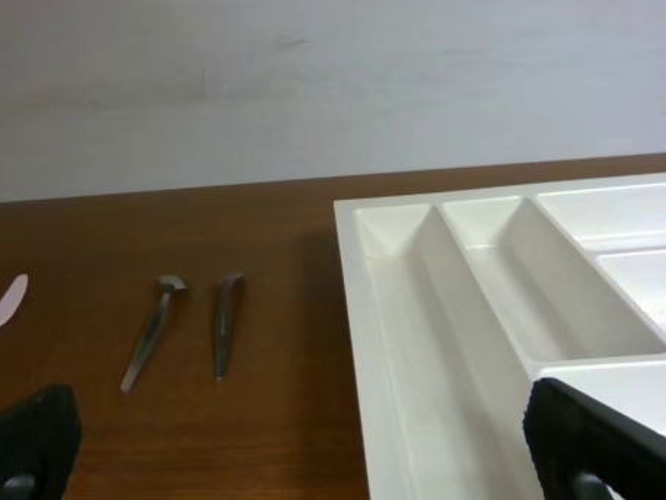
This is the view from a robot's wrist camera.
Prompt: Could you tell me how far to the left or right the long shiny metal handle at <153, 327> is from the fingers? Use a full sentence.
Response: Laterally, the long shiny metal handle at <153, 327> lies away from the gripper tips by 12.5 cm left.

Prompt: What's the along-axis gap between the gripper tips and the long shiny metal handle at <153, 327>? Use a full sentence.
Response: Depth-wise, along the approach, the long shiny metal handle at <153, 327> lies in front of the fingers by 24.4 cm.

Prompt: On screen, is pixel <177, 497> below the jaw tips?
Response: Yes.

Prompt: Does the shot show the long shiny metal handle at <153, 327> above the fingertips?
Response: Yes.

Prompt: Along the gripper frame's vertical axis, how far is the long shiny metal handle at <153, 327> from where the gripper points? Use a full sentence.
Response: The TCP, moving up or down in the tool frame to center on the long shiny metal handle at <153, 327>, needs to go 16.3 cm down.

